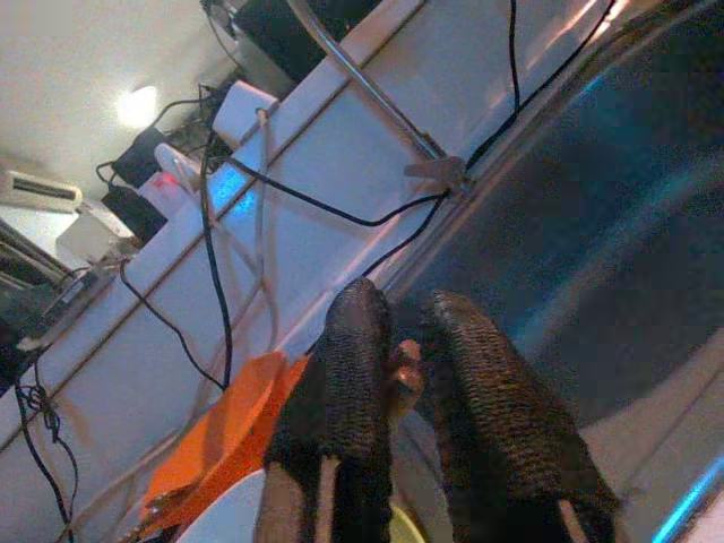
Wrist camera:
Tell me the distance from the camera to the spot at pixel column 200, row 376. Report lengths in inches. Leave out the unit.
21.1
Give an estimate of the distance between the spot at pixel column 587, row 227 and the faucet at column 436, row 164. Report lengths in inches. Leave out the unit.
7.4
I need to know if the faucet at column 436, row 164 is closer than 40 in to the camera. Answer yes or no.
yes
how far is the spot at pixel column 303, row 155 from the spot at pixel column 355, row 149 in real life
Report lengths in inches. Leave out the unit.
2.5
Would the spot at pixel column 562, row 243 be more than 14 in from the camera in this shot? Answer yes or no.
yes
